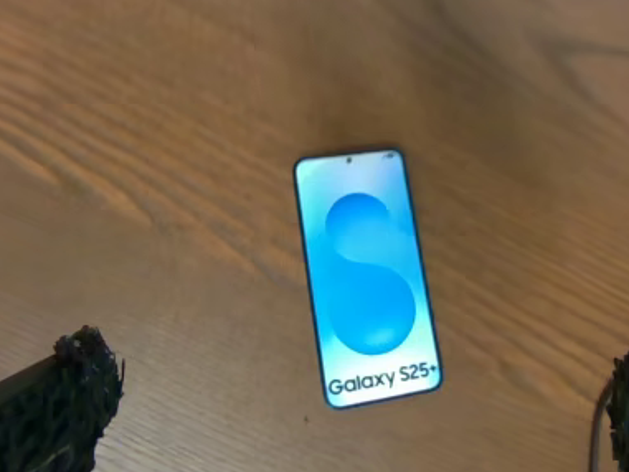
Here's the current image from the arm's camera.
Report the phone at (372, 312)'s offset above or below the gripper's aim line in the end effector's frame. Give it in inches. The gripper's vertical error to the phone at (372, 312), expressed in its own frame, is 5.6 in down.
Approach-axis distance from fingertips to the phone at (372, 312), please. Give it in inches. Only counting the approach direction, the phone at (372, 312) is forward of the fingertip plane by 7.7 in.
